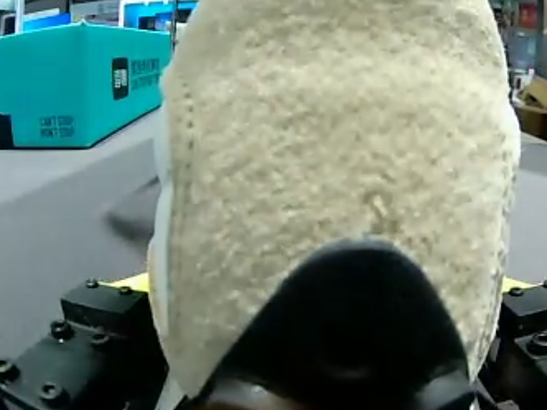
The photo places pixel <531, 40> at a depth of 3.428 meters.
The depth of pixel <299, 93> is 0.053 meters.
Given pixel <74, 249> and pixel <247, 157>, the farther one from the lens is pixel <74, 249>.
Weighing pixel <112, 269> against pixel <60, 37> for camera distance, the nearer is pixel <112, 269>.
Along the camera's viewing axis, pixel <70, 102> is 0.336 meters out.
